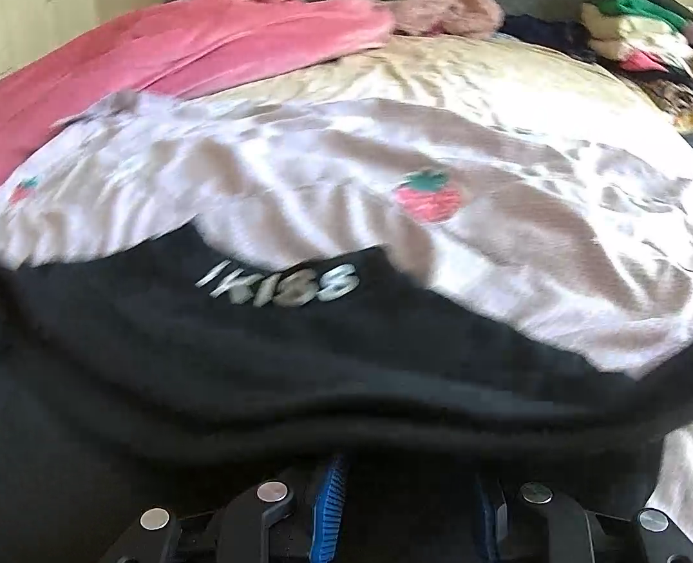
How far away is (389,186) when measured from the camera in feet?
1.024

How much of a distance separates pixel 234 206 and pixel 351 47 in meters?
0.736

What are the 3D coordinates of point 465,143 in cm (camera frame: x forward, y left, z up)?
(37.0, -11.6, 14.2)

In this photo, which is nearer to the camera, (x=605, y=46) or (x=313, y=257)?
(x=313, y=257)

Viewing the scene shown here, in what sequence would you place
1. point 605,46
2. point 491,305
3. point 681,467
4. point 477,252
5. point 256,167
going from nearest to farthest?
point 681,467 < point 491,305 < point 477,252 < point 256,167 < point 605,46

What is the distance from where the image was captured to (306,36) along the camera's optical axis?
0.748 metres

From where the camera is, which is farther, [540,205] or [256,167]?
[256,167]

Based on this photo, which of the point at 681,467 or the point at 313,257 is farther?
the point at 313,257

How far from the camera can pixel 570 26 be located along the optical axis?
1226 millimetres

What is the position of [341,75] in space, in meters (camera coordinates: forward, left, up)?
(0.691, 0.023, 0.398)

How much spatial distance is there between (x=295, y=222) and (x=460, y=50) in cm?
98.4

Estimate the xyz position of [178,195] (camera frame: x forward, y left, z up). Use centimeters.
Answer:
(31.5, 14.6, 7.5)

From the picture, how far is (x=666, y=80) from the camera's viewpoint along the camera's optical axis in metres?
0.896

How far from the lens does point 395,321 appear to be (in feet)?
0.651

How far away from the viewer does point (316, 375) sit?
17.2 centimetres

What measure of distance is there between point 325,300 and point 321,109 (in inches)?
12.30

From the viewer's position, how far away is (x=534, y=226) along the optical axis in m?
0.256

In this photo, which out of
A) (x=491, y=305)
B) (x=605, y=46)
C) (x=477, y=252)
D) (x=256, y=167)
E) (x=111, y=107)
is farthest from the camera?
(x=605, y=46)

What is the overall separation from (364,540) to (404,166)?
0.290 metres

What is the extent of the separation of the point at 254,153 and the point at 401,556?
32.6cm

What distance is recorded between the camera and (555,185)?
31.5cm

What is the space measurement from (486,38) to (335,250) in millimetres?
1391

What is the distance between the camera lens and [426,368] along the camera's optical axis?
17.6 cm
